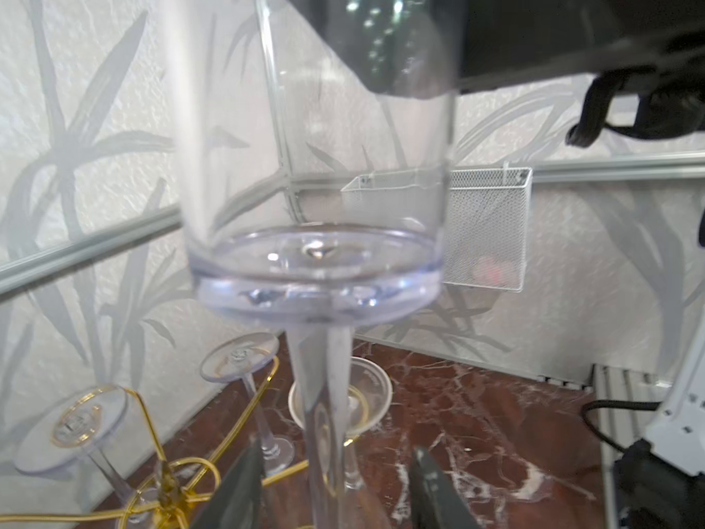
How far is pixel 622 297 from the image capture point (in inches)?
25.03

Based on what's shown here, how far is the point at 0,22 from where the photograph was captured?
1.482 feet

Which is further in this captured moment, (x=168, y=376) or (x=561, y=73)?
(x=168, y=376)

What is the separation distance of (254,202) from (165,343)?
0.739 metres

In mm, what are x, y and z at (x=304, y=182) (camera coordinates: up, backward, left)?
(17, -76, 11)

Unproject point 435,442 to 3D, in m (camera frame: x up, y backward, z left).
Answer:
(-0.283, -0.590, -0.139)

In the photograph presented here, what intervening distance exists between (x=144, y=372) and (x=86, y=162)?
374 millimetres

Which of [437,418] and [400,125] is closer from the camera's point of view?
[400,125]

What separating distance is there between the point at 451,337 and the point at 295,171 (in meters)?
0.824

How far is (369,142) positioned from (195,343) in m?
0.798

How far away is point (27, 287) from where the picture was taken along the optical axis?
496mm

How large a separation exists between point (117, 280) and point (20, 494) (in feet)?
1.092

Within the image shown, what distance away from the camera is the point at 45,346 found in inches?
20.52

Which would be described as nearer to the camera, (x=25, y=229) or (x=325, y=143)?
(x=325, y=143)

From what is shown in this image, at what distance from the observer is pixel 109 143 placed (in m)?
0.580

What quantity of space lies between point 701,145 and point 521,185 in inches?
8.93

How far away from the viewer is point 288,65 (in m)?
0.069

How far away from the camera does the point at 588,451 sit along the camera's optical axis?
1.794 feet

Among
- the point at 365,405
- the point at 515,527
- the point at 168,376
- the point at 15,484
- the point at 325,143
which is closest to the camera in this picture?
the point at 325,143

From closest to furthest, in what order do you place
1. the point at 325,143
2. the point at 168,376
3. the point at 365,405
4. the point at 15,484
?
the point at 325,143 → the point at 365,405 → the point at 15,484 → the point at 168,376

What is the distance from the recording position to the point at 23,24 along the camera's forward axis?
0.473 metres

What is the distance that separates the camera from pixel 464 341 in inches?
32.48

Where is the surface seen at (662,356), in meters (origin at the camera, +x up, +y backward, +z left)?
(-0.154, -0.643, -0.553)
